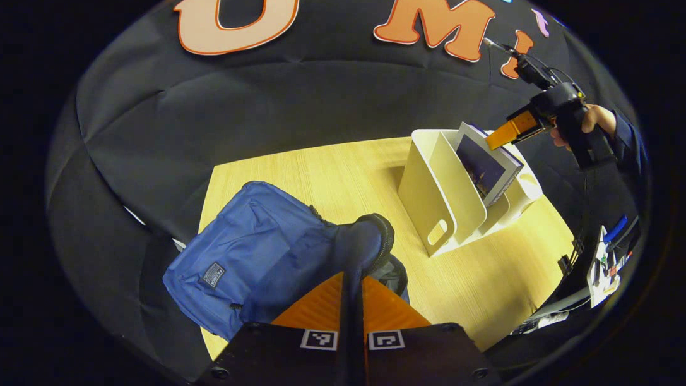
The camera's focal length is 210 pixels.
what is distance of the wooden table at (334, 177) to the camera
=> 56 cm
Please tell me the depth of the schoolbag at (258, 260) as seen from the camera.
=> 30 cm
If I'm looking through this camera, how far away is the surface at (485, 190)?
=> 33 cm
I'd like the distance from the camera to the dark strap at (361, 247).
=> 16 cm
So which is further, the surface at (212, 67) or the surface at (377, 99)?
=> the surface at (377, 99)
